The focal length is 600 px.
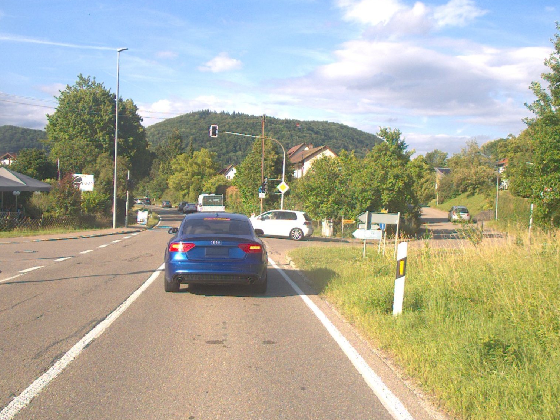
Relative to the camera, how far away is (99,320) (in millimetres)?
7810

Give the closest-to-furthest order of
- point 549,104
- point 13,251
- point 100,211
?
point 549,104 → point 13,251 → point 100,211

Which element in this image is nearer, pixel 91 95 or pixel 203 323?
pixel 203 323

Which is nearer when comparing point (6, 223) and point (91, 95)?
point (6, 223)

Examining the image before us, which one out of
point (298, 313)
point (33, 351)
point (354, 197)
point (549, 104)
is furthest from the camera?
point (354, 197)

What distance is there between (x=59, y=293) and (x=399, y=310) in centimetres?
589

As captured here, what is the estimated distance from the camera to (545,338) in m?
6.81

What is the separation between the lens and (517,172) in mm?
20415

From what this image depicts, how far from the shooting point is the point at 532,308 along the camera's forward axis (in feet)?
25.7

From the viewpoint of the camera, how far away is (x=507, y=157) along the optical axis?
244 feet

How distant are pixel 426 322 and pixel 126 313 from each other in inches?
163

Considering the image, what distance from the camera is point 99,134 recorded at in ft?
244

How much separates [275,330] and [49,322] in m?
3.01

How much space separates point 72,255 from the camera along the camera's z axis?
763 inches

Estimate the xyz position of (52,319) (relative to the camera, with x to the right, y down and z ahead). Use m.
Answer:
(-3.07, 1.41, 8.00)

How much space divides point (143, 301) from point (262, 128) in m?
50.7

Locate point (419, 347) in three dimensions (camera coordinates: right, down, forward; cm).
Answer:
(142, 134, 618)

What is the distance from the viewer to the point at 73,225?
118 feet

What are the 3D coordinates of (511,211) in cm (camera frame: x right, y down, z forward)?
(1922, 8, 5037)

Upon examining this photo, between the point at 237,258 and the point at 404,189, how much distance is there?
27.8 m

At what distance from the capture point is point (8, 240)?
87.8ft

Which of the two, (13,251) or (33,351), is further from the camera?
(13,251)

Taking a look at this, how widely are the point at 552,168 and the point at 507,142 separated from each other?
5895cm
